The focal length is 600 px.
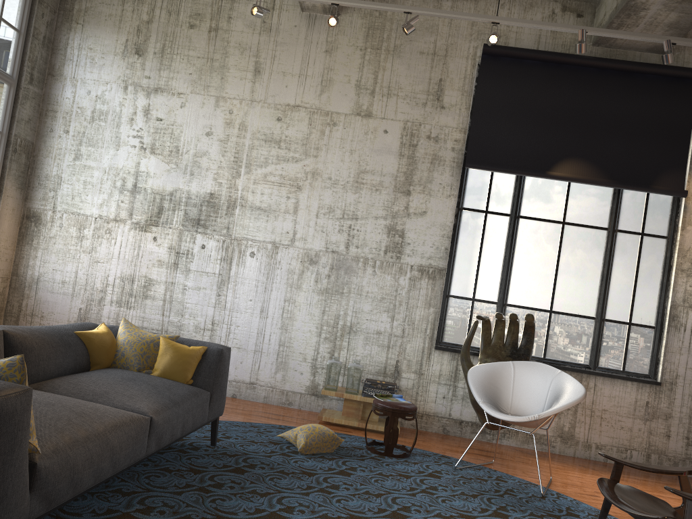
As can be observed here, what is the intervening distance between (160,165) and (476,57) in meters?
3.95

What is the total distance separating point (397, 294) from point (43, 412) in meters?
4.58

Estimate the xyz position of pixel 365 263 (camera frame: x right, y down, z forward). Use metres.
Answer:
(0.22, -0.18, 6.97)

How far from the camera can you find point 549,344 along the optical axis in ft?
22.6

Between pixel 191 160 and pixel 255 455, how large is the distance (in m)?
3.89

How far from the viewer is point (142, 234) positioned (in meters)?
7.19

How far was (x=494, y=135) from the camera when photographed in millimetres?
6929

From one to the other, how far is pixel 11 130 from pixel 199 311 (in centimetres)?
301

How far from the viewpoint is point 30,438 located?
2460mm

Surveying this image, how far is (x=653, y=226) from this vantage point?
6855 mm

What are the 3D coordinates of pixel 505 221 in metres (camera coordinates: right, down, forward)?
(1.86, -0.66, 6.98)

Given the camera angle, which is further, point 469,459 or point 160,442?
point 469,459

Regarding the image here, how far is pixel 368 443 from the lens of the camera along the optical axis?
223 inches

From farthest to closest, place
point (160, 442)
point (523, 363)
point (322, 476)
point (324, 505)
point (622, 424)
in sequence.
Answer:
1. point (622, 424)
2. point (523, 363)
3. point (322, 476)
4. point (324, 505)
5. point (160, 442)

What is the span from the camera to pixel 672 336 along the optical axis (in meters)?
6.68

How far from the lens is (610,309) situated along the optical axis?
22.5ft

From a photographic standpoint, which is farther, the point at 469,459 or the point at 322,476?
the point at 469,459

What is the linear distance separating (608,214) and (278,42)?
14.4ft

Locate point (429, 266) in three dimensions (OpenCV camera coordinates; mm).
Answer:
(964, -141, 6916)

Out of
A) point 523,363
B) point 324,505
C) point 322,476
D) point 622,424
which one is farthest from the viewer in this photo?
point 622,424

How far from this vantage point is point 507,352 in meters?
6.35

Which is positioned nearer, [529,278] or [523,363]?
[523,363]

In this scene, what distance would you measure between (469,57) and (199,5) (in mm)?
3311
